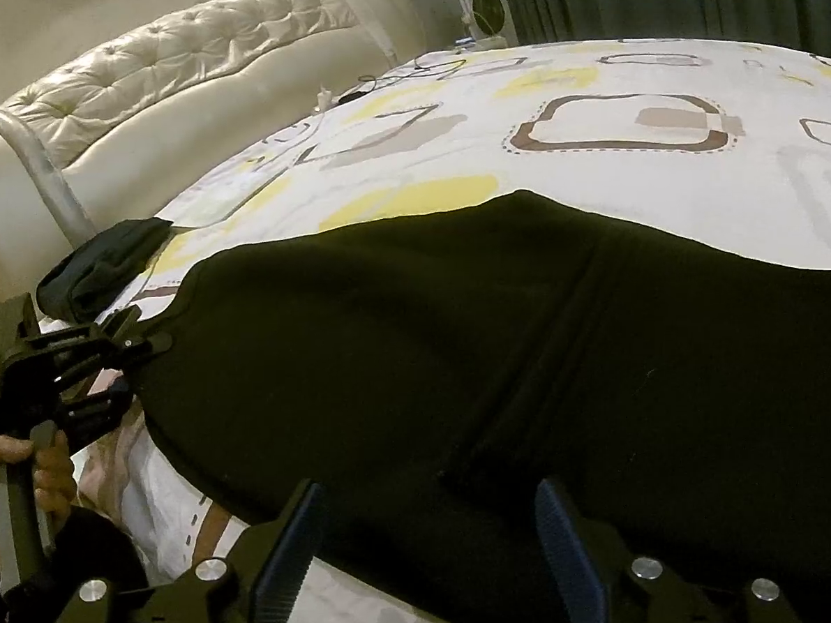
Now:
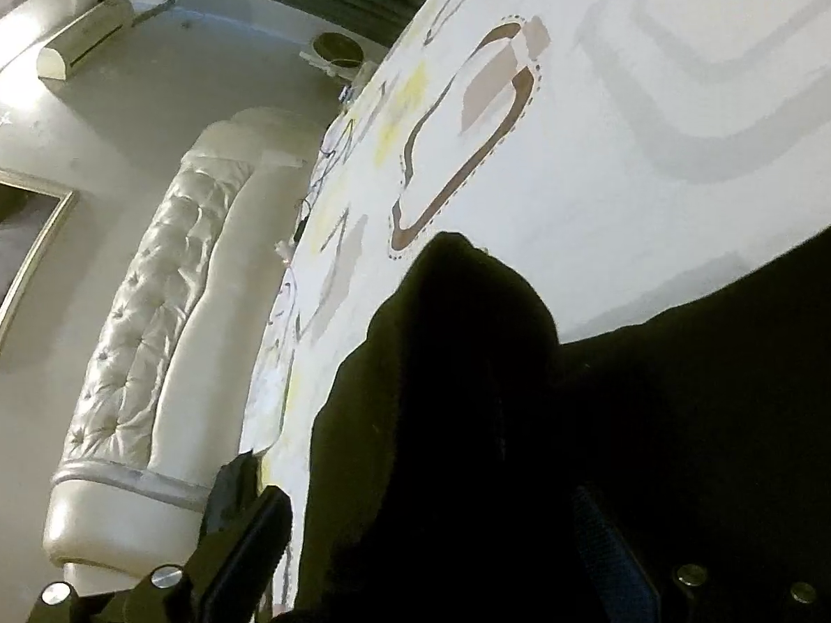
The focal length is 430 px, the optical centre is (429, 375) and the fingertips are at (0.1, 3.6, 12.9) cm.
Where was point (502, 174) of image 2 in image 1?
[676, 168]
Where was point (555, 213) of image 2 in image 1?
[728, 207]
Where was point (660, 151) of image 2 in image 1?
[827, 238]
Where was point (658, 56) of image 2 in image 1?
out of view
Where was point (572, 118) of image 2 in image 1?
[757, 178]
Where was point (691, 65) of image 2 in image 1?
out of view
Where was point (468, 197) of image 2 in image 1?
[630, 159]
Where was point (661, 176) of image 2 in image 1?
[826, 247]
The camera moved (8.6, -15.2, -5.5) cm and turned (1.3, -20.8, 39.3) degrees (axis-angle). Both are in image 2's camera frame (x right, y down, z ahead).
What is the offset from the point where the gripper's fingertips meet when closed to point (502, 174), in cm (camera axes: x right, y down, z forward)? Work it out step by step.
Match in image 1: (676, 168)
Lens distortion: too large to triangulate
Estimated depth ≈ 27.8 cm
Right of the camera ≈ 5.2 cm
Down from the camera ≈ -14.2 cm
Offset = (right, down, depth) - fingertips = (5.2, -14.2, 27.8) - (0.1, 3.6, 12.9) = (5.1, -17.8, 14.9) cm
Between the fingers? no
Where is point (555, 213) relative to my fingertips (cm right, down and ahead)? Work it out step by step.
Match in image 1: (728, 207)
Lens distortion: too large to triangulate
Estimated depth ≈ 21.5 cm
Right of the camera ≈ 6.9 cm
Down from the camera ≈ -8.8 cm
Offset = (right, down, depth) - fingertips = (6.9, -8.8, 21.5) - (0.1, 3.6, 12.9) = (6.8, -12.4, 8.6) cm
Between the fingers? no
